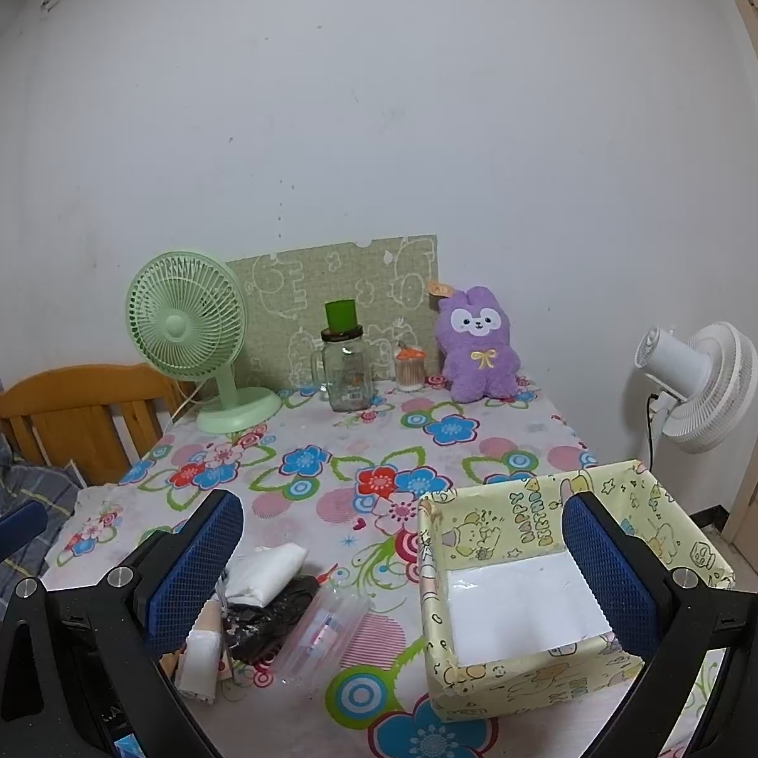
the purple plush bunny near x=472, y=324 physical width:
5 inches
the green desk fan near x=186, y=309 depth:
20 inches
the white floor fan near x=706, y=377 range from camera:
24 inches
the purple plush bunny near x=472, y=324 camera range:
26 inches
